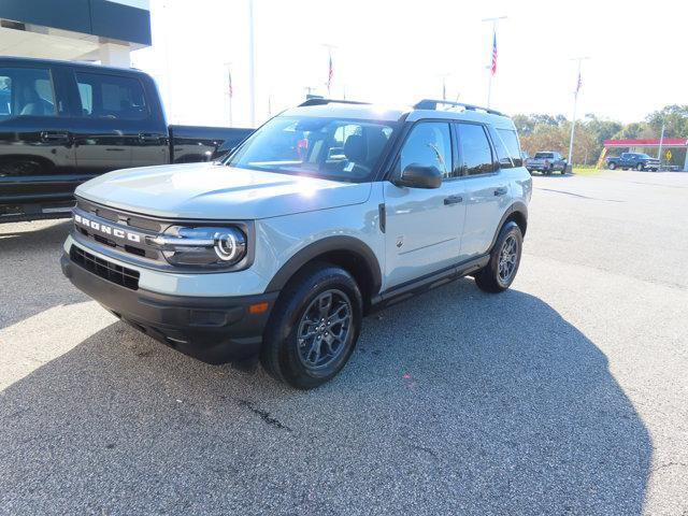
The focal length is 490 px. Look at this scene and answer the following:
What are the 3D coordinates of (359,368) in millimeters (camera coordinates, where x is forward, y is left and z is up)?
(3590, -114, -804)

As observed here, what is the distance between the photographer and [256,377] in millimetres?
3336

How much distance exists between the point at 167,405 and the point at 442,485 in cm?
165

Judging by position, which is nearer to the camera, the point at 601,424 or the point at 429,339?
the point at 601,424

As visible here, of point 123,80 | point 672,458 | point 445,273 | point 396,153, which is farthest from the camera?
point 123,80

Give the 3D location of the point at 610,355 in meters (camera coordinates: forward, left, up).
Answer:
(4.06, -2.20, -0.80)

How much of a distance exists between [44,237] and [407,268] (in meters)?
5.73

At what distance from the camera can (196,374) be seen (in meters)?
3.32

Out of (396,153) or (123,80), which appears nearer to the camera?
(396,153)

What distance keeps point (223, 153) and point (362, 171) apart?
2386 millimetres

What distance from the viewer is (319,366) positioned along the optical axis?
325cm

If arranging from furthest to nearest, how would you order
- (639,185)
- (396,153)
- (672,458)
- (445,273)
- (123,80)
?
1. (639,185)
2. (123,80)
3. (445,273)
4. (396,153)
5. (672,458)

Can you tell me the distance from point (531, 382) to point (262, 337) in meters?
1.98

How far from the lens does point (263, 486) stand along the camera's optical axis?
2350 mm

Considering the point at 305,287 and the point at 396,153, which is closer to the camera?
the point at 305,287

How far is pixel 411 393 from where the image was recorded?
3.27 meters

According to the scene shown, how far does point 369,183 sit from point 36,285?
12.1 ft

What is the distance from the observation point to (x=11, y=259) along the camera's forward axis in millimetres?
5766

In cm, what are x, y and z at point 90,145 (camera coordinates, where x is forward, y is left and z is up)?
(607, 313, 139)

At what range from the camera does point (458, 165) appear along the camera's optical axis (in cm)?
436

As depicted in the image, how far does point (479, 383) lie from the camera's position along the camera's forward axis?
3.46m

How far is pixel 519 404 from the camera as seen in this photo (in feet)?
10.5

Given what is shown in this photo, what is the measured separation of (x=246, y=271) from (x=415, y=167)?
1.44 meters
